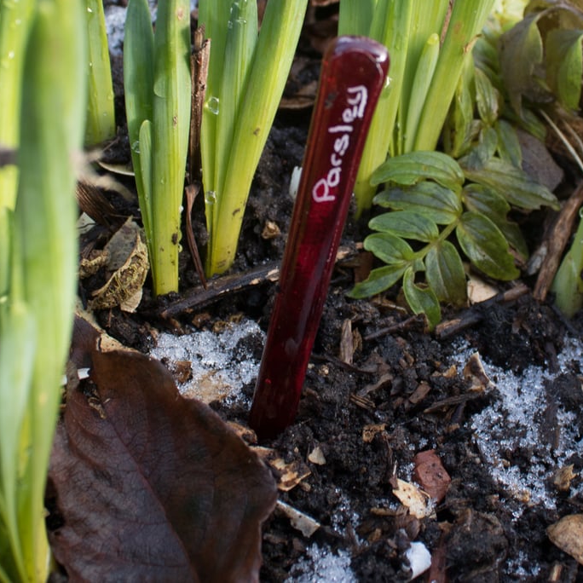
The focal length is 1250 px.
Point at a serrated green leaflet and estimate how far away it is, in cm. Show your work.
Position in the image: (419, 170)
Edges: (373, 171), (461, 170)
Span in pixels = √((461 − 373)² + (171 − 170)²) = 88 px
Real span ≈ 2.9 cm
Distance from the camera = focal length × real span ÷ span in pixels = 1250 × 2.9 ÷ 88 = 41.2 cm
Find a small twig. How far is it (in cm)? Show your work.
Position in the image: (557, 243)
Edges: (536, 300), (581, 184)
Span in pixels = √((581 − 536)² + (300 − 184)²) = 124 px
Real span ≈ 4.4 cm
Distance from the camera = focal length × real span ÷ span in pixels = 1250 × 4.4 ÷ 124 = 44.4 cm
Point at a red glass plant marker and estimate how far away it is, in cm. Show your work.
Position in the image: (318, 224)
Edges: (267, 435), (362, 40)
Span in pixels = √((362 − 267)² + (435 − 40)²) = 406 px
Real span ≈ 10.1 cm
Distance from the camera = focal length × real span ÷ span in pixels = 1250 × 10.1 ÷ 406 = 31.1 cm
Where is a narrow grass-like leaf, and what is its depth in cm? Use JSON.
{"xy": [170, 114], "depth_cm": 36.2}
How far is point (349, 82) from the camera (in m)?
0.288
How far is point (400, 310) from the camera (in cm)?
41.4
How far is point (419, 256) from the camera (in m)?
0.406
